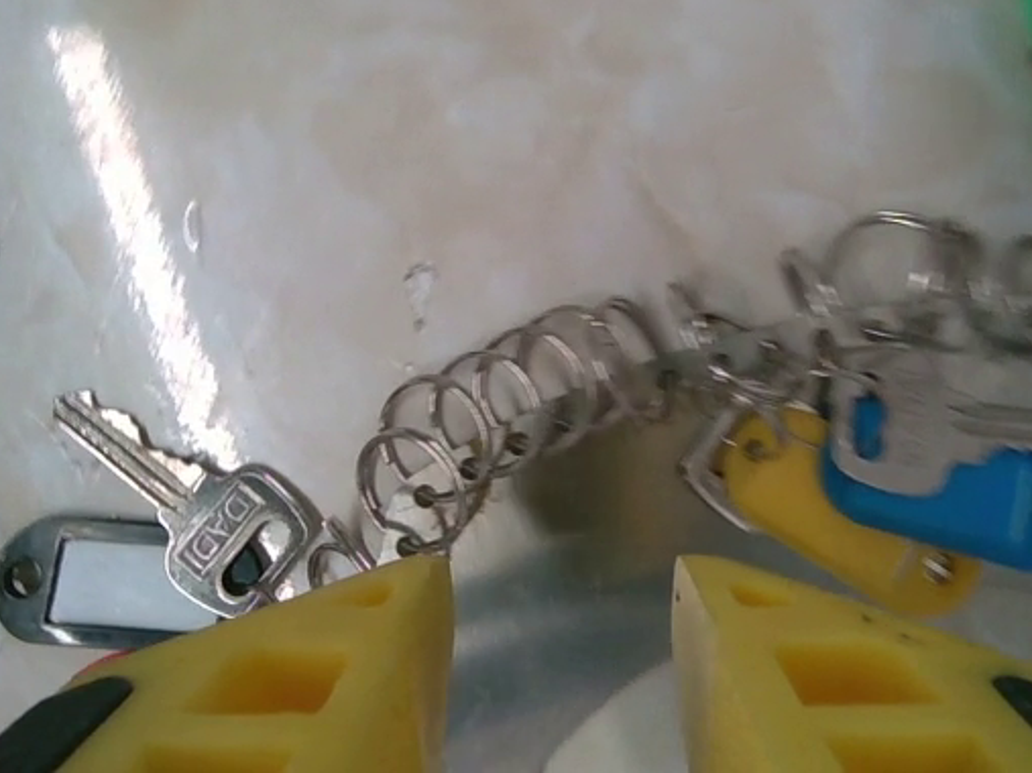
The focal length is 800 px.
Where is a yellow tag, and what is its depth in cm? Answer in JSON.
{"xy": [774, 483], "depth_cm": 13.9}
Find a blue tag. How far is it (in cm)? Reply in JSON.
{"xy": [1014, 509], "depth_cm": 13.5}
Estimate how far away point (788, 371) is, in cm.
14.5
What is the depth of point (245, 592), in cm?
14.2
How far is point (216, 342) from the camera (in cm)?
14.7
